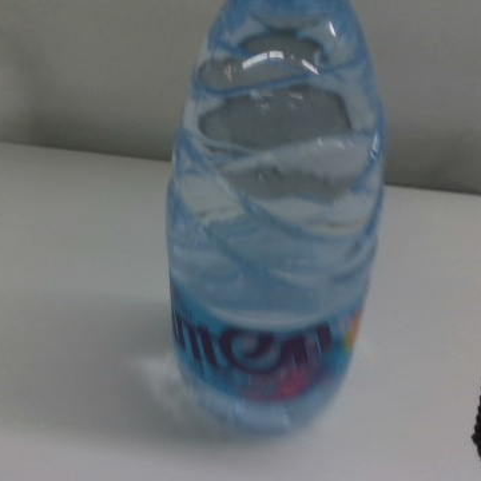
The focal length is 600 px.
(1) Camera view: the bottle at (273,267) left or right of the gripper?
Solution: Relative to the end effector, the bottle at (273,267) falls on the right.
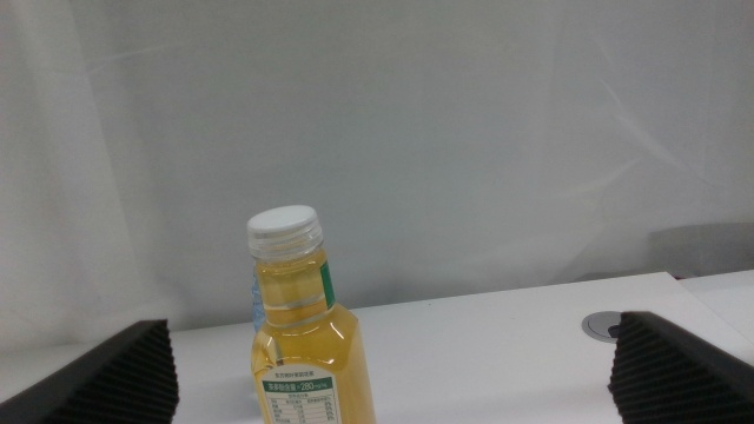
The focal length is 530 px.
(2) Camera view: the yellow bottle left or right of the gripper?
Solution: Relative to the end effector, the yellow bottle falls on the left.
